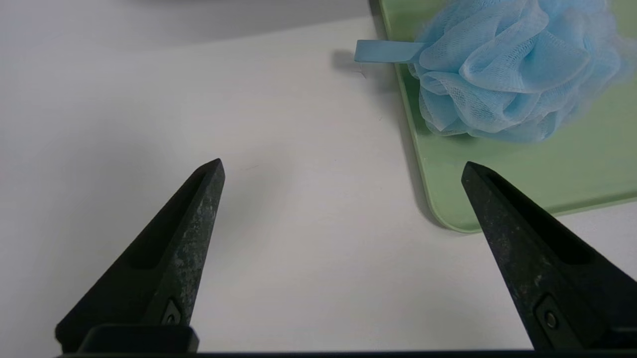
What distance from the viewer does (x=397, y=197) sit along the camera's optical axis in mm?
290

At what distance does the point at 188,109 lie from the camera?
29.9 cm

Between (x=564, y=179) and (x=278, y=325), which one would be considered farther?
(x=564, y=179)

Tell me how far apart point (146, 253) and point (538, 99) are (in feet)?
0.809

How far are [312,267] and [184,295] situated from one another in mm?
202

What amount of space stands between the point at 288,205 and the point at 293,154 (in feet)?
0.153

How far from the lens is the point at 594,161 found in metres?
0.296

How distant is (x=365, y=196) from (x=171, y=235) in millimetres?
222

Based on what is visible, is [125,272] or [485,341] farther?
[485,341]

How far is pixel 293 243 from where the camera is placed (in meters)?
0.281

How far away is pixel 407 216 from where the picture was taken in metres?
0.287

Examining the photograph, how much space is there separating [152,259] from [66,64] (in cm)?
33.2

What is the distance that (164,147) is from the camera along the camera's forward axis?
0.962 ft

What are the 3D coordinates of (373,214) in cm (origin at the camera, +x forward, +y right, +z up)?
(28.7, 5.0, -2.9)

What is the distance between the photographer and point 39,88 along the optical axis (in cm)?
30.0

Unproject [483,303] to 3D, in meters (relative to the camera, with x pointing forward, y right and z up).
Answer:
(0.276, 0.144, -0.106)

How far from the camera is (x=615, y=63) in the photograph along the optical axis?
0.205 metres

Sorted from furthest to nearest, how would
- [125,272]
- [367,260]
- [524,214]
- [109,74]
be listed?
[109,74]
[367,260]
[524,214]
[125,272]

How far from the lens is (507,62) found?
20.3 cm

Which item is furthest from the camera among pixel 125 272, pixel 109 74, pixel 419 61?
pixel 109 74

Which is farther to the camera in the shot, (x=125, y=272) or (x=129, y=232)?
(x=129, y=232)

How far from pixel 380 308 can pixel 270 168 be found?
15.5 cm

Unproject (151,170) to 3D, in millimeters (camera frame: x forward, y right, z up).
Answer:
(290, -151, 10)
